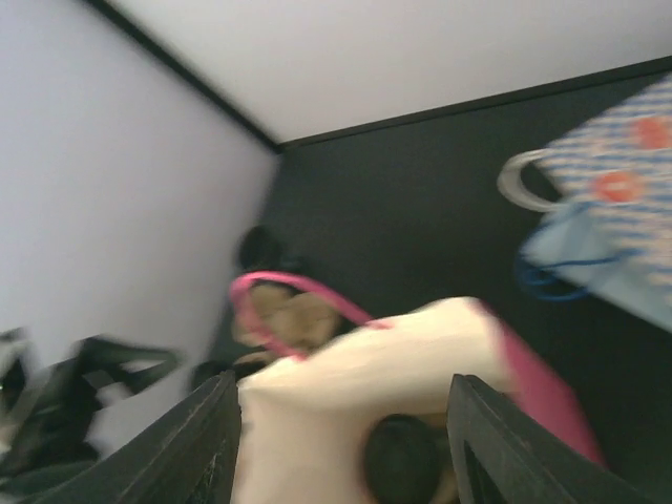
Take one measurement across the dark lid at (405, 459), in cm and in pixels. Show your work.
True span ≈ 8.1 cm
Edge pixels: (362, 459), (443, 459)
Span in the image = 443 - 362 = 81 px
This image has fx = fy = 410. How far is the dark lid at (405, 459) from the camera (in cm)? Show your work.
Depth = focal length * true span / span in the image = 410 * 8.1 / 81 = 41.0 cm
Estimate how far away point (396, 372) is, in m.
0.352
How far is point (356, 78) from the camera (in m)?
0.719
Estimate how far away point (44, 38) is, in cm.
68.0
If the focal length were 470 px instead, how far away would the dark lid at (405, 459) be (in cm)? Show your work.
Depth = focal length * true span / span in the image = 470 * 8.1 / 81 = 47.0 cm
